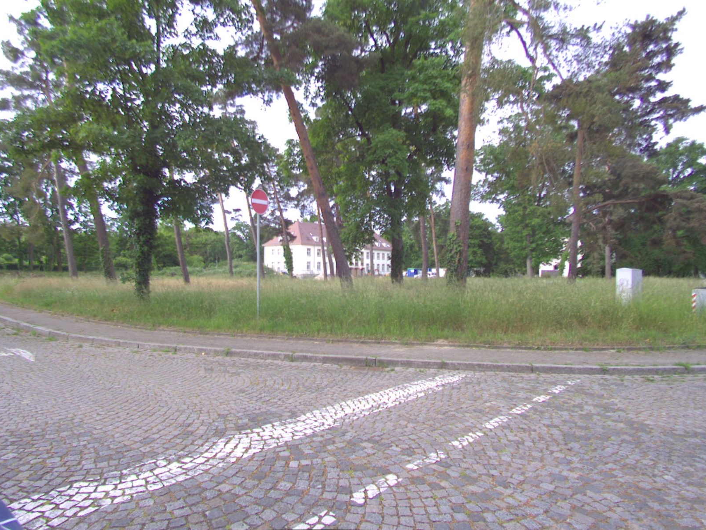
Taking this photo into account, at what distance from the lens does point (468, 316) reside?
375 inches

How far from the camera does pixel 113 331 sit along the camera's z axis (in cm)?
1049

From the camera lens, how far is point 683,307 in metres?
10.3

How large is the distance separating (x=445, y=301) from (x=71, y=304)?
42.3 feet

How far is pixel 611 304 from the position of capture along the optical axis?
1030 centimetres

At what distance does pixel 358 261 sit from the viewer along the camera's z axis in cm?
2318

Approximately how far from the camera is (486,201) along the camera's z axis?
15085mm

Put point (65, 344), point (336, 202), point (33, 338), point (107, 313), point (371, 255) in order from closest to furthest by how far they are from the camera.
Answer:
point (65, 344), point (33, 338), point (107, 313), point (336, 202), point (371, 255)

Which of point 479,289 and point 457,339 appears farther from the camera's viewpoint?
point 479,289

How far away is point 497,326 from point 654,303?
3685 mm

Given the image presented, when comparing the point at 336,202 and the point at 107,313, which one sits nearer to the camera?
the point at 107,313

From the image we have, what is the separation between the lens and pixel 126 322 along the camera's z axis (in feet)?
36.9

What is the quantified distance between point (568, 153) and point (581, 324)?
18.4ft

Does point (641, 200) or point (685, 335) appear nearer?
point (685, 335)

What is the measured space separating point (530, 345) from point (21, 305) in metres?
18.1

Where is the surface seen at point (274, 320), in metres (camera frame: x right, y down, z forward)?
(-1.82, 1.24, 10.08)

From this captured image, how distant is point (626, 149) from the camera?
11087 mm

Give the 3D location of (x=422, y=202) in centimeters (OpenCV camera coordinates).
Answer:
(371, -330, 2421)

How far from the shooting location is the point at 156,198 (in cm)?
1345

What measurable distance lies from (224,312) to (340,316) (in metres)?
3.12

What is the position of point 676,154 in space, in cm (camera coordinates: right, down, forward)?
(5673, -1884, 8189)

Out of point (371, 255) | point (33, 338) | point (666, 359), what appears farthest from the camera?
point (371, 255)

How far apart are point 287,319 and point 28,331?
7351 millimetres
